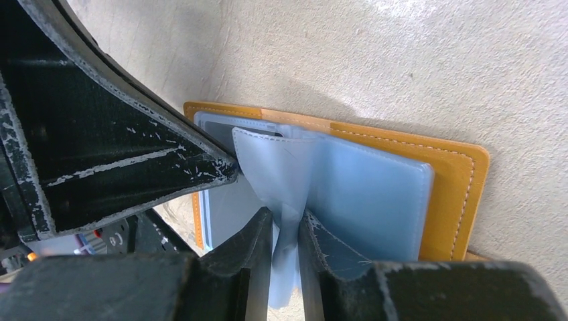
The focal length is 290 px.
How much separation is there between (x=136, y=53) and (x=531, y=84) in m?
0.221

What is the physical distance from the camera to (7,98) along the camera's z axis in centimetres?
8.1

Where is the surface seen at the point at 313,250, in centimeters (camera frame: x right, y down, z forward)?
(0.7, 2.6, 8.8)

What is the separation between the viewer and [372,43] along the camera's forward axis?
0.362 feet

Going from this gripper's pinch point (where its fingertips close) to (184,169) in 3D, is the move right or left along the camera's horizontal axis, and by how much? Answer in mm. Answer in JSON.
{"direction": "left", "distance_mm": 46}

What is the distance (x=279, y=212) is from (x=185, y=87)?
0.333ft

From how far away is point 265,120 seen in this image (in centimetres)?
15.0

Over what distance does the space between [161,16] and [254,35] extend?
7.7 cm

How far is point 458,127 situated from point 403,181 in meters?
0.027

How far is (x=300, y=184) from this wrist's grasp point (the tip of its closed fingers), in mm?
20

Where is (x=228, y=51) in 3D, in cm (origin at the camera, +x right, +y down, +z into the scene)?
(-3.3, -6.0, 15.3)

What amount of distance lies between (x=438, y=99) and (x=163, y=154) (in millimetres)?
111

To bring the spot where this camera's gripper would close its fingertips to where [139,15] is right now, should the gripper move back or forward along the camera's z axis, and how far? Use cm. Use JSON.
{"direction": "forward", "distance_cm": 4.0}

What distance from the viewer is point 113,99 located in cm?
10.5

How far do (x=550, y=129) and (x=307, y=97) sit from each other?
8.7 cm

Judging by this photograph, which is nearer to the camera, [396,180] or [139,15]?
[396,180]

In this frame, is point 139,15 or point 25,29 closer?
point 25,29

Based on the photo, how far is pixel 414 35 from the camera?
0.102m

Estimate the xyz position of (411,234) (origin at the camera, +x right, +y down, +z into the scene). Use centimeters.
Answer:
(4.5, 2.6, 10.7)

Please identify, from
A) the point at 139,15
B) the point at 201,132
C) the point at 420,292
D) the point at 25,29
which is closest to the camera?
the point at 420,292

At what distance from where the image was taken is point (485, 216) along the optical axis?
0.105m

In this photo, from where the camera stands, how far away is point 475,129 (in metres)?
0.099

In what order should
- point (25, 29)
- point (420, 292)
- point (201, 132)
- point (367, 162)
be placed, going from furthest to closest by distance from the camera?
point (201, 132), point (367, 162), point (25, 29), point (420, 292)

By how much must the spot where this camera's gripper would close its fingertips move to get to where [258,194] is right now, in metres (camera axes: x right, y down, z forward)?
(-0.014, -0.011, 0.001)

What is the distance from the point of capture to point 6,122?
0.273 feet

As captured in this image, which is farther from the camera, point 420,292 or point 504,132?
point 504,132

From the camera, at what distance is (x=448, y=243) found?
10.6cm
